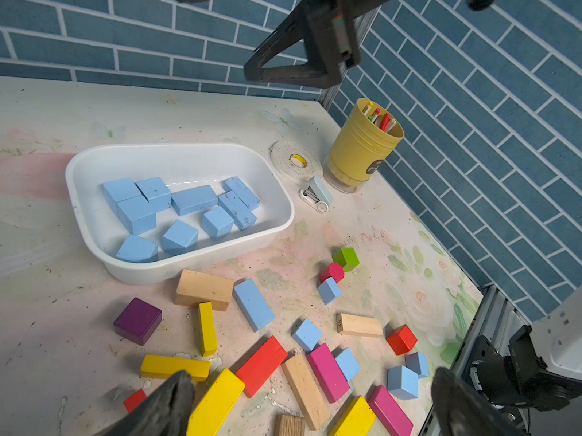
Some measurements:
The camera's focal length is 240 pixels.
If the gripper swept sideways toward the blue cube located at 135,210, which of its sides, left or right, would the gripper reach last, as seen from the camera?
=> Left.
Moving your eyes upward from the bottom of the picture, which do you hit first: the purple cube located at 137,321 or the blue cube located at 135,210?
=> The purple cube.
